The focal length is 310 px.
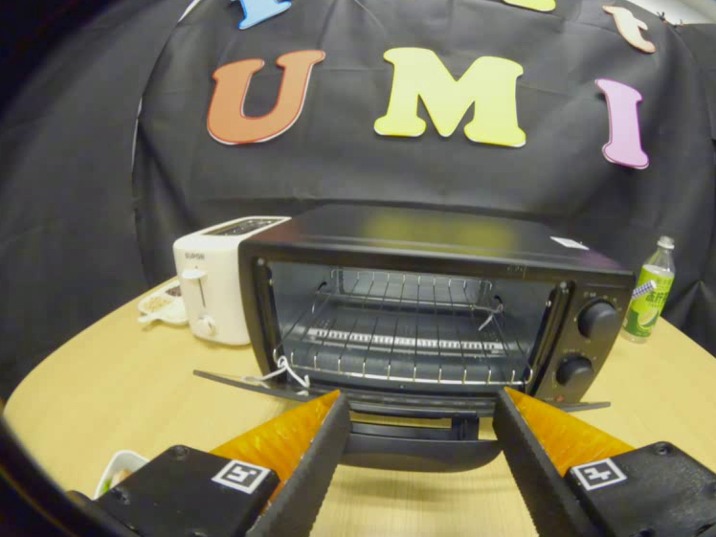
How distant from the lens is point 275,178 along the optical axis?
0.641 m

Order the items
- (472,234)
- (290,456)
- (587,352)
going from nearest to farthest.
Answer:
(290,456) < (587,352) < (472,234)

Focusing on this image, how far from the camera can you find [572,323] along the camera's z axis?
0.186m

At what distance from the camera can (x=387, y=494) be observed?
0.169 meters

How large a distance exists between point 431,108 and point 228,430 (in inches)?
28.24

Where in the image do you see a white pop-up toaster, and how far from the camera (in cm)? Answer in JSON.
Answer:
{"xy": [213, 286], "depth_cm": 34.9}

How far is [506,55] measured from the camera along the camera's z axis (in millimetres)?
515

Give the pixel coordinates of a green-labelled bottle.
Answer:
[650, 291]

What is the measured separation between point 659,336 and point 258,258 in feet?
2.059

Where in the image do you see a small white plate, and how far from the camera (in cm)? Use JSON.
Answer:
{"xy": [161, 305], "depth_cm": 47.5}

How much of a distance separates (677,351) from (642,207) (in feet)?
1.528

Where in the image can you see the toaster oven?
(434, 310)

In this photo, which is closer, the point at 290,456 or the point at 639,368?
the point at 290,456

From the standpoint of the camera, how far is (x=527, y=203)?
571 millimetres

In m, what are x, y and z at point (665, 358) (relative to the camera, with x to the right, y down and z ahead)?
(0.462, 0.162, 0.270)

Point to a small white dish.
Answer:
(115,465)

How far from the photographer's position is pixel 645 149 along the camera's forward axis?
46.6 cm

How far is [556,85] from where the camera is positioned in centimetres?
50.2

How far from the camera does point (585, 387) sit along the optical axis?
0.650ft

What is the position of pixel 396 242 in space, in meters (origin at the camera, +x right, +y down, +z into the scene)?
(0.028, -0.022, 0.223)

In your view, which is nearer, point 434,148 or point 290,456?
point 290,456

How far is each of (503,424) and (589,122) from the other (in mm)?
777
